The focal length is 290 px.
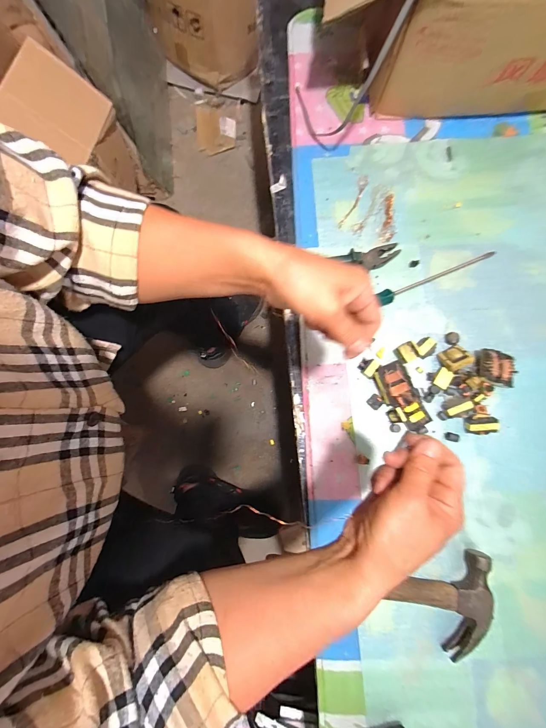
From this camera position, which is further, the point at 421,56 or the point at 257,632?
the point at 421,56

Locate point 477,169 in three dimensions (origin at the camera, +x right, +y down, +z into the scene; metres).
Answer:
(0.370, -0.353, 0.529)

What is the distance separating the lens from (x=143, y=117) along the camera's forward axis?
79.5 centimetres

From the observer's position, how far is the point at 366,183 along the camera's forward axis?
52.4 centimetres

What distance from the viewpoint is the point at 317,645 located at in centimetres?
21.5

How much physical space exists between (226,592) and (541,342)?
56.9 cm

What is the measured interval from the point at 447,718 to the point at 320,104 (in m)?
0.980

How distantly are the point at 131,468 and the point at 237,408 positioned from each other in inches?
10.75

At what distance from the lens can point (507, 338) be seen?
1.559ft

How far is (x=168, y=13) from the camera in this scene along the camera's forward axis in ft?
2.562

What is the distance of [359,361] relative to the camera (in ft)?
1.545

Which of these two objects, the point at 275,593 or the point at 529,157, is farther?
the point at 529,157

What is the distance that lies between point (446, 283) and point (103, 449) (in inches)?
21.46

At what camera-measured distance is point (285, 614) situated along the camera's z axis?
0.707 feet

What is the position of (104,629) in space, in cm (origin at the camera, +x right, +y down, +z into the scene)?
(-12.4, 19.7, 21.6)

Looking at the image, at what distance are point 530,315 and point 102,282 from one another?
61.8cm

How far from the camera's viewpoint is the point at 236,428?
2.445 ft

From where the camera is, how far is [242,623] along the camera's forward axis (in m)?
0.217

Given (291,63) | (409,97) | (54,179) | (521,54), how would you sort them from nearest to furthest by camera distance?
(54,179), (521,54), (409,97), (291,63)

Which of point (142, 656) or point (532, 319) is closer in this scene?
point (142, 656)

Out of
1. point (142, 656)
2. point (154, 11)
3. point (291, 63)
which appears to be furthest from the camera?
point (154, 11)

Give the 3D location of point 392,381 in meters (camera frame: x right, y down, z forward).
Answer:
(0.180, 0.027, 0.443)

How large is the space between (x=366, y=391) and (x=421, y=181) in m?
0.398
